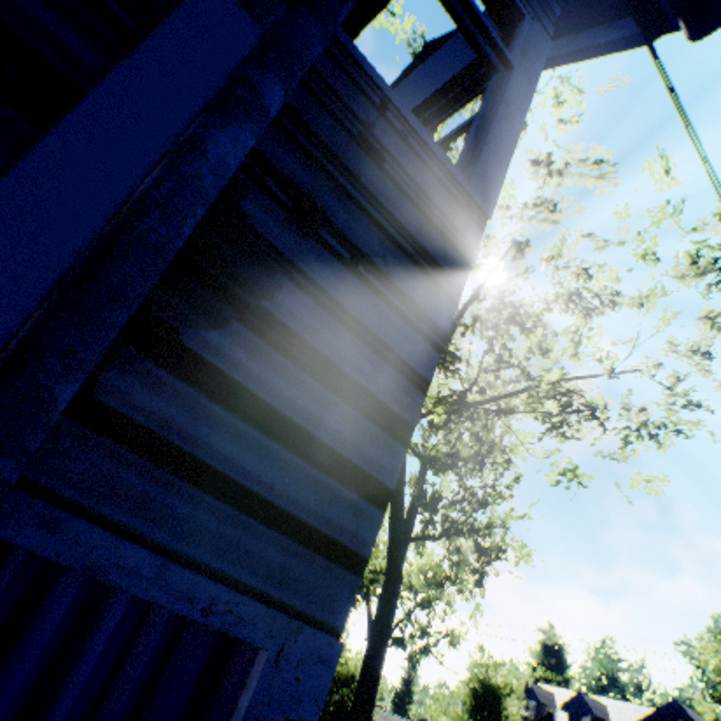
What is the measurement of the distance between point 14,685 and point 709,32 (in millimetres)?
4596

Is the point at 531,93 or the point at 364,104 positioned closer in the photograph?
the point at 364,104

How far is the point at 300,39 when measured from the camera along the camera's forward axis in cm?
138

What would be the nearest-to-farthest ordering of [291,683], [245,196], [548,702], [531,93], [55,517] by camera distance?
[55,517] < [291,683] < [245,196] < [531,93] < [548,702]

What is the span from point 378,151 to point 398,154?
4.2 inches

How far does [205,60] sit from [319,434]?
1.02m

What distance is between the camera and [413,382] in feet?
6.78

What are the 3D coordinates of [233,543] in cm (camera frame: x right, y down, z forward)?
(-34, 50, 149)

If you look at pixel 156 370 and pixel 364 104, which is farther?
pixel 364 104

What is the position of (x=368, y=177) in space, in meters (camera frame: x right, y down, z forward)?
(0.03, -0.68, 2.17)

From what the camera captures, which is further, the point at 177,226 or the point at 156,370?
the point at 156,370

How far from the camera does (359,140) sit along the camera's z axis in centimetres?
219

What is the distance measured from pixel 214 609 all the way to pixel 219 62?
124 cm

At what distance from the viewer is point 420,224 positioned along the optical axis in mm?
2303

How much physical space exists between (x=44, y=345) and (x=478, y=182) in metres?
2.16

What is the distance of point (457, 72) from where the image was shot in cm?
381

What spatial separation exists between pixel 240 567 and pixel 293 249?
99 cm

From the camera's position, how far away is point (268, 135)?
1.92m

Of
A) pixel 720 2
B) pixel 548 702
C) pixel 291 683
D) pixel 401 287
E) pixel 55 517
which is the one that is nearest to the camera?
pixel 55 517

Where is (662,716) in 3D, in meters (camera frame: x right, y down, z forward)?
(21.79, 25.74, 37.12)

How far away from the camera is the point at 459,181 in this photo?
253 centimetres

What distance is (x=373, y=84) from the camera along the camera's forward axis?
2.32 meters

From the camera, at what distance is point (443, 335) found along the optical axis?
2234 mm
